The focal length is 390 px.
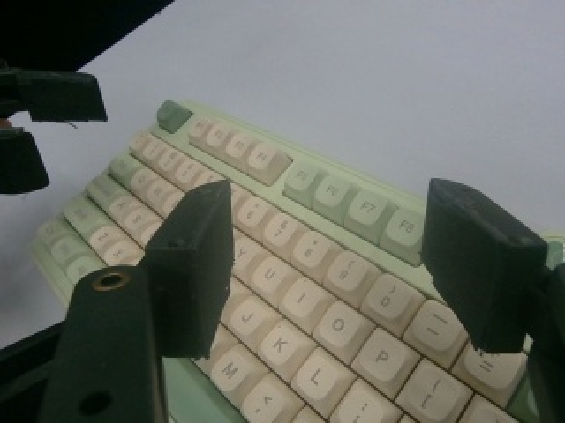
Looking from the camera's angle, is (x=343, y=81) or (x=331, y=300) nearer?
(x=331, y=300)

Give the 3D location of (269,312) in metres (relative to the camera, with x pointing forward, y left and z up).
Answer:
(0.155, 0.005, -0.041)

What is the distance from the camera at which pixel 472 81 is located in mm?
236

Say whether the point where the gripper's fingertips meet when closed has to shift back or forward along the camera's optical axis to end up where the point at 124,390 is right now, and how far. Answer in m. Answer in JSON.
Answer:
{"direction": "back", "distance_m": 0.062}

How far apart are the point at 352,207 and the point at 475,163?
87 millimetres

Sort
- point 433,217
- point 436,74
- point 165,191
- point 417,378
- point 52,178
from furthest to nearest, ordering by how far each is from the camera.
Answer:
point 52,178 → point 436,74 → point 165,191 → point 417,378 → point 433,217

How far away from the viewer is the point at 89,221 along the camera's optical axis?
0.224m

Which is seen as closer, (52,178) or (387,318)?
(387,318)

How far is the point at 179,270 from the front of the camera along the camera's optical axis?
0.073 meters

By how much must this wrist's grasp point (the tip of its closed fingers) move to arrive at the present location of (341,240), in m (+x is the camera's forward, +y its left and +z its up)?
(0.051, -0.011, -0.006)

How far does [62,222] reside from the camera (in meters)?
0.237

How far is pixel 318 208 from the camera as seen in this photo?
0.571 ft

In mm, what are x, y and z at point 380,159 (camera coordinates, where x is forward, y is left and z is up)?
(223, -58, 31)

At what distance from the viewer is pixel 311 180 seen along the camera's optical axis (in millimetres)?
177

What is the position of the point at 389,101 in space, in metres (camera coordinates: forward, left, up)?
(0.250, -0.071, 0.073)

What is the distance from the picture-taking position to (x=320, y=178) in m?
0.177

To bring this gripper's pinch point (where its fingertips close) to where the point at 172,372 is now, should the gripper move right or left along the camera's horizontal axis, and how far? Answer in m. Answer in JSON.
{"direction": "left", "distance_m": 0.058}

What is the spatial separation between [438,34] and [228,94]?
0.167 meters

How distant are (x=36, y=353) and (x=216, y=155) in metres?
0.160

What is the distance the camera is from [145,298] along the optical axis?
2.63 inches

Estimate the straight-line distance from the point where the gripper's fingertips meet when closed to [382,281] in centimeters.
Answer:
4.1

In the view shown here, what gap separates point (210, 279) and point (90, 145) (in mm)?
295

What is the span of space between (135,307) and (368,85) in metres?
0.242

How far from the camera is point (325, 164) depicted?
186 mm

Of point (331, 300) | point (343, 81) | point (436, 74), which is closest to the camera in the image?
point (331, 300)

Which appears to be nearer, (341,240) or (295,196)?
(341,240)

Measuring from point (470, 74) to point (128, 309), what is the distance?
0.827ft
